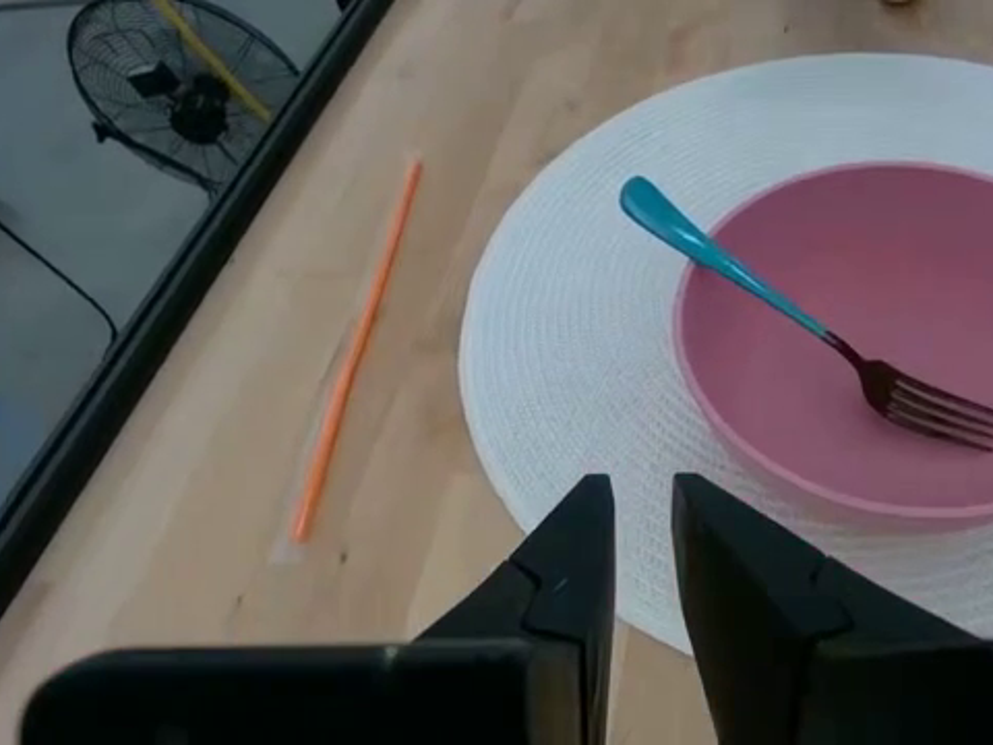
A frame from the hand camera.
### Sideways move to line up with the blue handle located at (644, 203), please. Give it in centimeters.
right 1.5 centimetres

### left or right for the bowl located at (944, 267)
right

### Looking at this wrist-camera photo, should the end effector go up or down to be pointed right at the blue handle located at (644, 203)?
up

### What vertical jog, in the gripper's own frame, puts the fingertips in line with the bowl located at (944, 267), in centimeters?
up 0.6 centimetres

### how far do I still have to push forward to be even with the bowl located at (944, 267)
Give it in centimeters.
17.2 centimetres

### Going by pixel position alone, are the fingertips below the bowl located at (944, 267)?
yes

